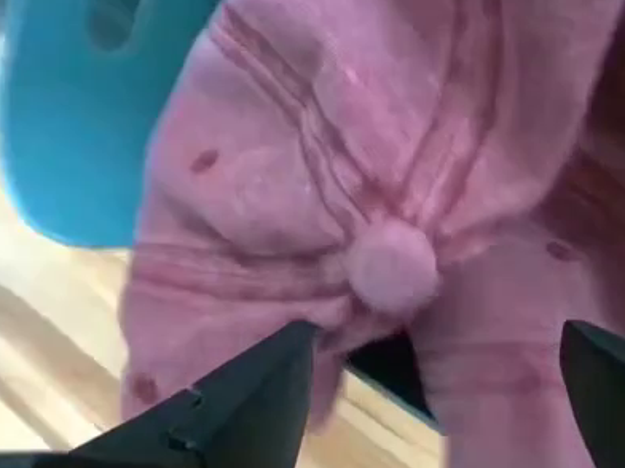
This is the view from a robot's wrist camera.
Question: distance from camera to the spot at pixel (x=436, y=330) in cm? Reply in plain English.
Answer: Close to 13.0 cm.

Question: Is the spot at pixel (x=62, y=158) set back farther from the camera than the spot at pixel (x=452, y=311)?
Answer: Yes.

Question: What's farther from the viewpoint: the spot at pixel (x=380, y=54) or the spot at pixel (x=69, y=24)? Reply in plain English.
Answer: I think the spot at pixel (x=69, y=24).

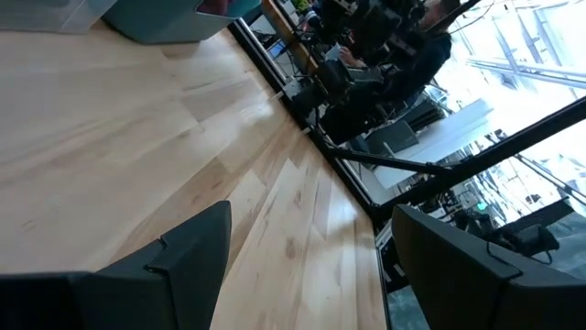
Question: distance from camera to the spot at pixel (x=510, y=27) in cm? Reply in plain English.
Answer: Close to 398.8 cm.

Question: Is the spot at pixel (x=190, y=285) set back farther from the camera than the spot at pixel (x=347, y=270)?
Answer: No.

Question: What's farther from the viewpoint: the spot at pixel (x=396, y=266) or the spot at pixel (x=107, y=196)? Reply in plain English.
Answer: I think the spot at pixel (x=396, y=266).

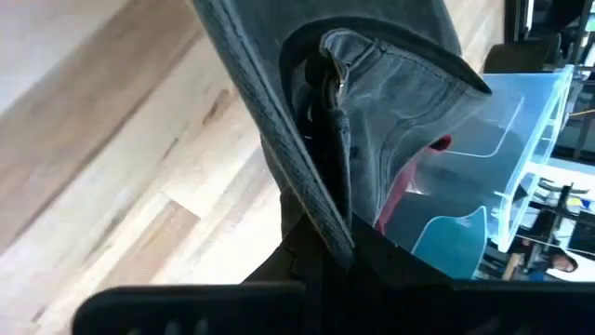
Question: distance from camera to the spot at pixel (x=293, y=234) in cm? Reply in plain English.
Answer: Close to 8.2 cm.

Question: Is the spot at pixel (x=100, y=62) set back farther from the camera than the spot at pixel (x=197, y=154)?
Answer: No.

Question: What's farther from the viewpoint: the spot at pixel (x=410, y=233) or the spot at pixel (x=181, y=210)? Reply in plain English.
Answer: I think the spot at pixel (x=410, y=233).

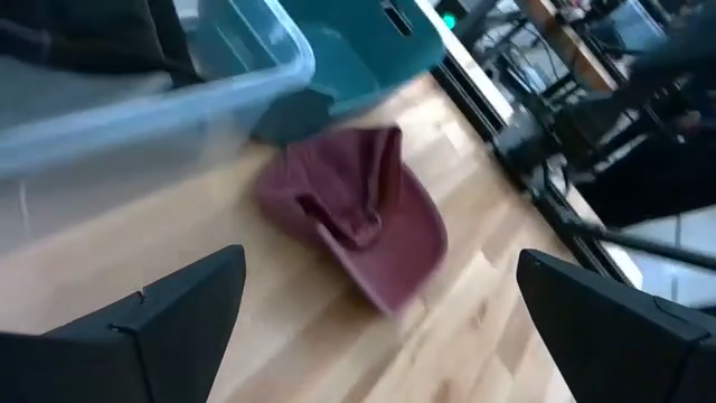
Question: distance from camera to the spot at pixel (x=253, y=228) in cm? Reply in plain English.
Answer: Close to 34.8 cm.

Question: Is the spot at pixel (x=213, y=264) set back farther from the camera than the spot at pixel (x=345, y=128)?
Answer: No.

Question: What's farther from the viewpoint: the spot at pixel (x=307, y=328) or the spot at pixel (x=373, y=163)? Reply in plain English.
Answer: I think the spot at pixel (x=373, y=163).

